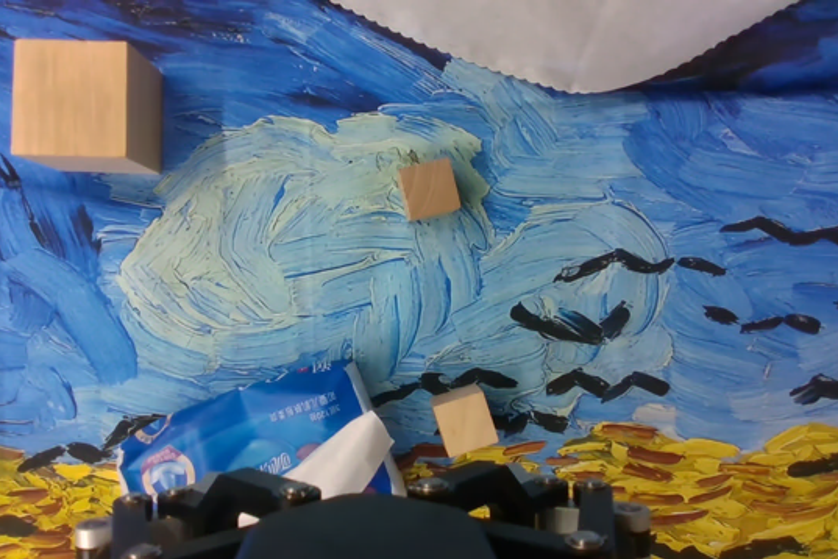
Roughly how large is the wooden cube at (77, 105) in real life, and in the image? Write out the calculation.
Physical size ≈ 7.8 cm
Edges: (13, 104), (162, 107)
Apparent size = √((162 − 13)² + (107 − 104)²) = 149 px
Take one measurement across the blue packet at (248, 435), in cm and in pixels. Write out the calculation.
Physical size ≈ 14.0 cm
Edges: (121, 481), (365, 393)
Apparent size = √((365 − 121)² + (481 − 393)²) = 259 px
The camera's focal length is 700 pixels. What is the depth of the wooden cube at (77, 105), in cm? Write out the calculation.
Distance from the camera = focal length × physical size / apparent size = 700 × 7.8 / 149 = 36.6 cm
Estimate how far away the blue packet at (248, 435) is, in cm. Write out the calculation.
Distance from the camera = focal length × physical size / apparent size = 700 × 14.0 / 259 = 37.8 cm
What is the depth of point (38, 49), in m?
0.364
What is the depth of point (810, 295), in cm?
42.9
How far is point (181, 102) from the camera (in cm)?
42.0
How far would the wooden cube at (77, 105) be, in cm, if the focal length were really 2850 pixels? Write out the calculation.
Distance from the camera = focal length × physical size / apparent size = 2850 × 7.8 / 149 = 149.2 cm
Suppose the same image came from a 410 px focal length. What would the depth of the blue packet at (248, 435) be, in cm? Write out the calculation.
Distance from the camera = focal length × physical size / apparent size = 410 × 14.0 / 259 = 22.2 cm
